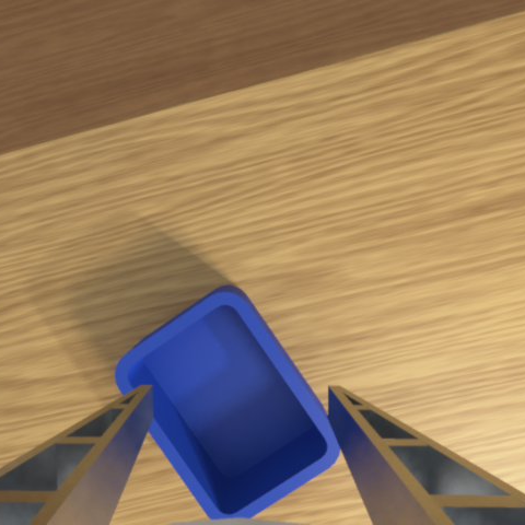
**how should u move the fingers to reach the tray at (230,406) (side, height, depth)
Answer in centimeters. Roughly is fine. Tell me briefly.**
Head 1 cm left, 6 cm down and 12 cm forward.

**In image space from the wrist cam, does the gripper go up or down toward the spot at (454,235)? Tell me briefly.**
Looks like up.

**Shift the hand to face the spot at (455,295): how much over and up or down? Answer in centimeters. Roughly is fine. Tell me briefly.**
Move 15 cm right and 2 cm up to align with the spot at (455,295).

